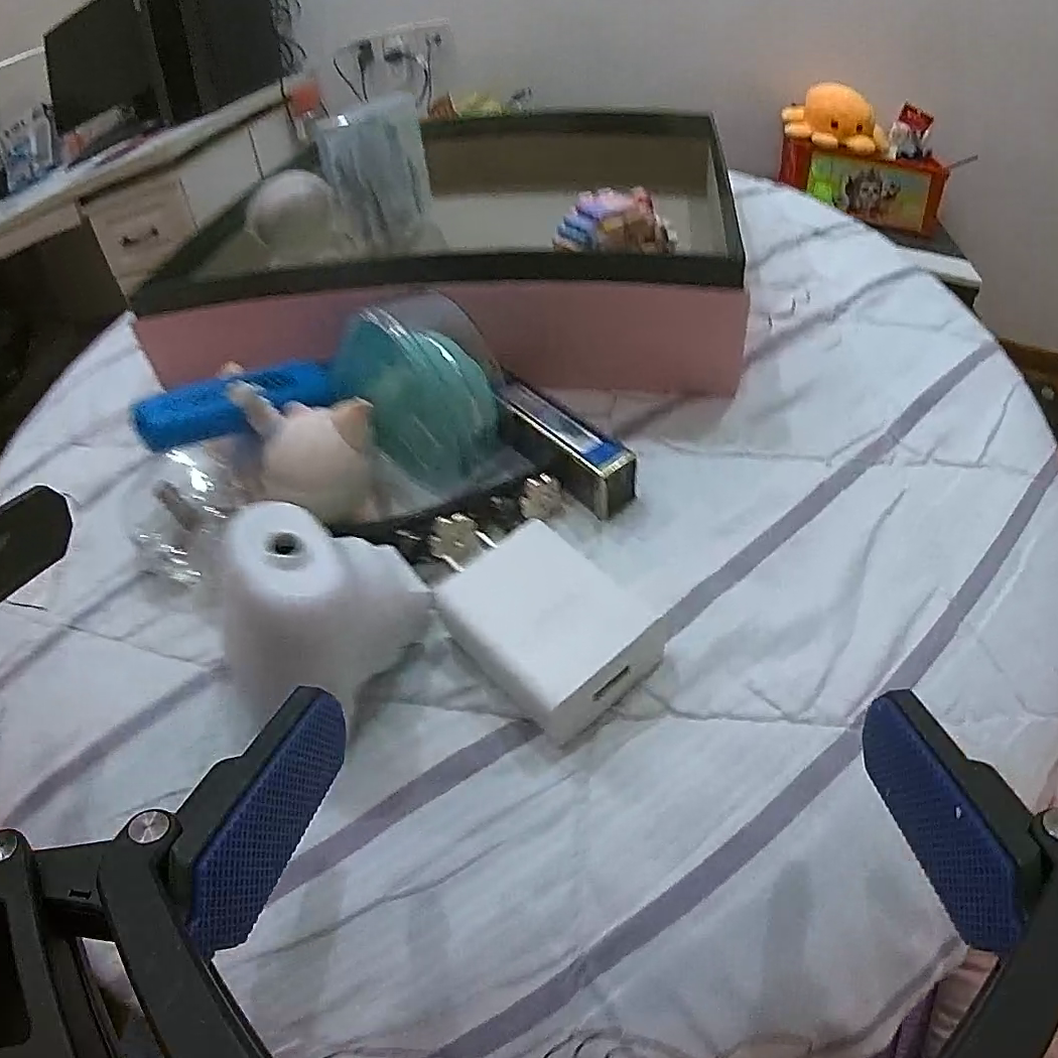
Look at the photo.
Left/right direction to push the teal bowl seen at (x=421, y=399) to the blue block seen at (x=230, y=414): left.
the teal bowl seen at (x=421, y=399) is the destination; in depth from the camera, the white roll seen at (x=300, y=606) goes farther
In image terms, the vertical direction the teal bowl seen at (x=421, y=399) must move to reach the white box seen at (x=557, y=631) is down.
The white roll seen at (x=300, y=606) is placed, relative to the white box seen at (x=557, y=631), to the left in this shot.
